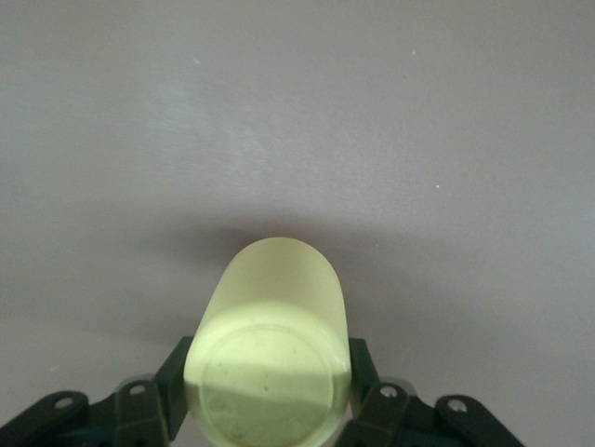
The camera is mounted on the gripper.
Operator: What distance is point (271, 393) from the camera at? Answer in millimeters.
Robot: 116
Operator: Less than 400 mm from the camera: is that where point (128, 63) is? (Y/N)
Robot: Y.
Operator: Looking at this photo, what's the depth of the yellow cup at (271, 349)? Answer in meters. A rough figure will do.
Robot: 0.11
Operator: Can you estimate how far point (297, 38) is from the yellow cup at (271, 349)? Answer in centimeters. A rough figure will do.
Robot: 18
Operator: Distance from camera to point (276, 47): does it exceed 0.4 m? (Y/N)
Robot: N.
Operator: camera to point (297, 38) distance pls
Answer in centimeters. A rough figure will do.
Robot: 22
